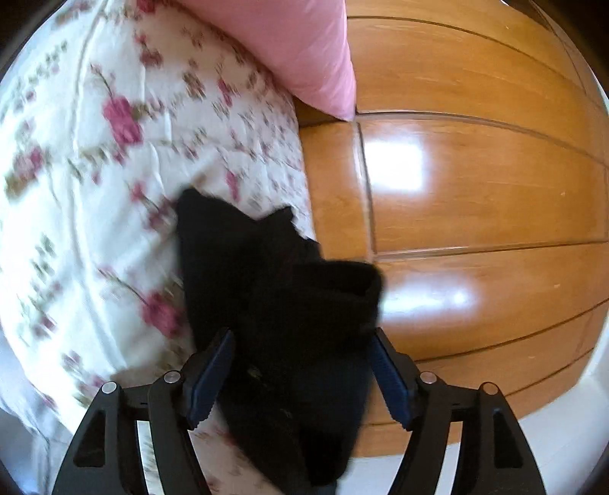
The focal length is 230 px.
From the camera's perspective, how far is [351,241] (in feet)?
1.966

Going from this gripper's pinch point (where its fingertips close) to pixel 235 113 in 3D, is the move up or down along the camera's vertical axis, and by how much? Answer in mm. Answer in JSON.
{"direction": "up", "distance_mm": 175}

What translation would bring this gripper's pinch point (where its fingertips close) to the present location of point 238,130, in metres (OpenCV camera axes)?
(-0.058, -0.158, 0.060)

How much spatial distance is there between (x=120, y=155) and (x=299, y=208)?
364mm

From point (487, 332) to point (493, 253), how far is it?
0.301 metres

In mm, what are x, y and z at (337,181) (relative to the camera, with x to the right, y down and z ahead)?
(94, -202, 559)

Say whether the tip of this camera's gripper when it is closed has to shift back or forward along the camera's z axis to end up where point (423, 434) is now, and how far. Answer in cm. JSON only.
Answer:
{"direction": "back", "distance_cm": 8.7}

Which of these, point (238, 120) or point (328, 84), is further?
point (328, 84)

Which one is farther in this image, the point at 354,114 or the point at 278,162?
the point at 354,114

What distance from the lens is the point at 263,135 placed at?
10.11 inches

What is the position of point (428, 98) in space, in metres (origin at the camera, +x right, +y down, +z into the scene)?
(0.343, -0.433, 0.436)

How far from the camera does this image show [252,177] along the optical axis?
0.223 meters

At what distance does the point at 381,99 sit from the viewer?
465mm

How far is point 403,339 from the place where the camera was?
0.664 m

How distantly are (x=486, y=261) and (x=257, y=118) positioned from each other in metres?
0.706

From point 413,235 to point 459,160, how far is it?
0.843 feet

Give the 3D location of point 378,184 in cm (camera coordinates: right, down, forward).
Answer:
(19.7, -19.1, 54.2)

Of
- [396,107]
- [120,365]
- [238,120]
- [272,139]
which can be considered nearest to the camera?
[120,365]

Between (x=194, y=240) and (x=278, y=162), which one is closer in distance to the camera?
(x=194, y=240)

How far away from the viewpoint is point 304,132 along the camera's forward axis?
53.2 centimetres

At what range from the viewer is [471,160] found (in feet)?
1.519

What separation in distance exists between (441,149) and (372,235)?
0.313 m

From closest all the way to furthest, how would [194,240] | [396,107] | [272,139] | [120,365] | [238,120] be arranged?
[120,365] < [194,240] < [238,120] < [272,139] < [396,107]

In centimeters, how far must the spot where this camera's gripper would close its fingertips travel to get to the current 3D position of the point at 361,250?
50.2

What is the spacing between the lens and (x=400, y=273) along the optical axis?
0.601 metres

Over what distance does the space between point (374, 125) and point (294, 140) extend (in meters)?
0.237

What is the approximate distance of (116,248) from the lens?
8.0 cm
